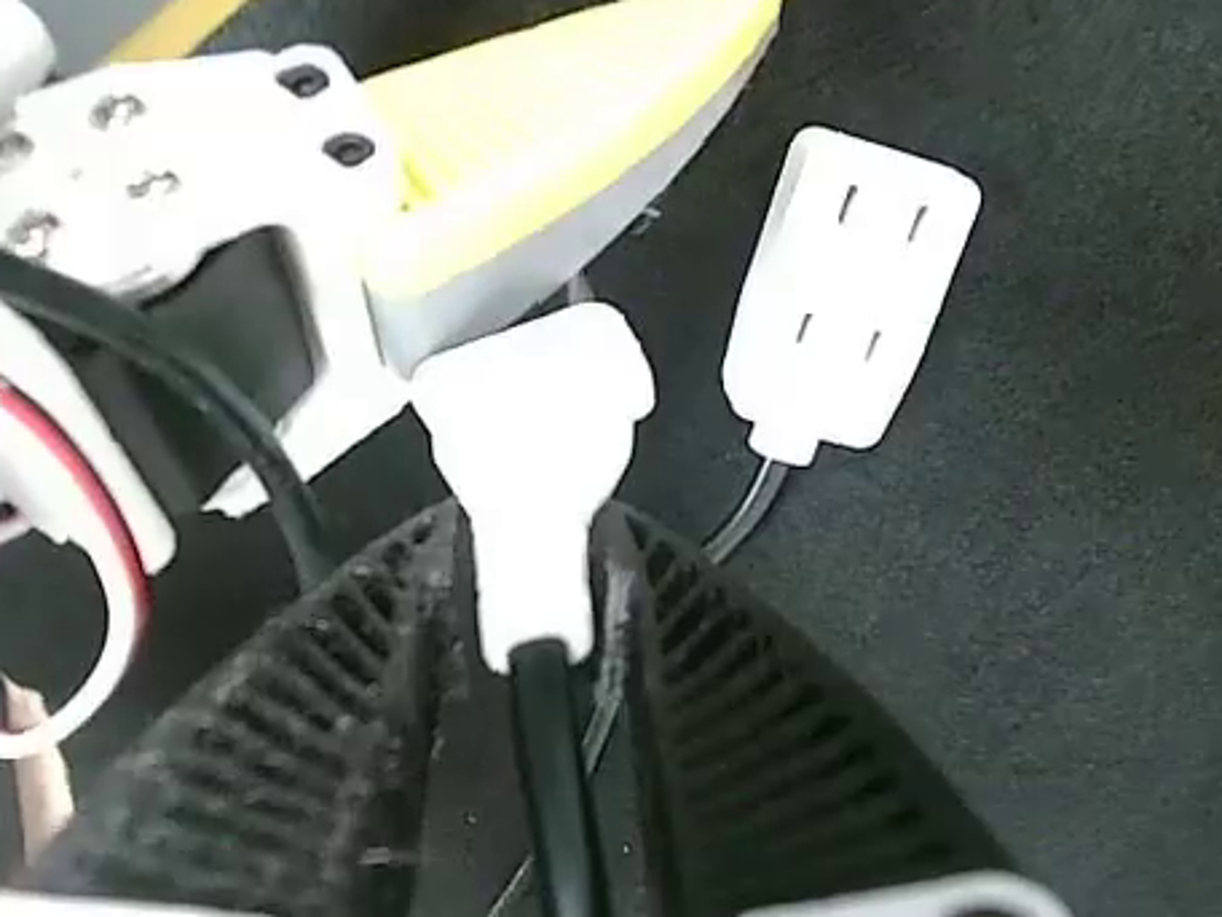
### Determine the length of the socket at (x=856, y=293). Reply in plain English.
About 56mm.

### Is the socket at (x=856, y=293) more than 15mm wide, edge to edge? True or false?
True

### Give me the depth of the black table at (x=1161, y=561). Reply in plain English.
Around 235mm.

### Compute the depth of the socket at (x=856, y=293) in camera coordinates. Reply in plain English.
Depth: 199mm.

